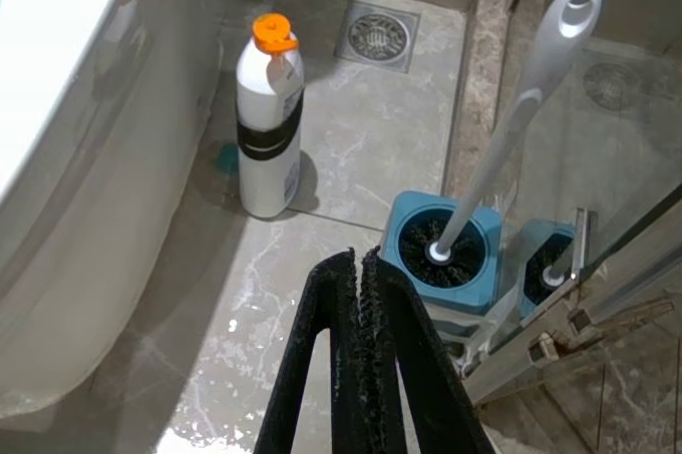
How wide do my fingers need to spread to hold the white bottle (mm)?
55 millimetres

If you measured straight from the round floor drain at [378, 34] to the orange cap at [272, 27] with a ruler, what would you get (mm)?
383 millimetres

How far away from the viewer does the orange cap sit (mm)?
493 millimetres

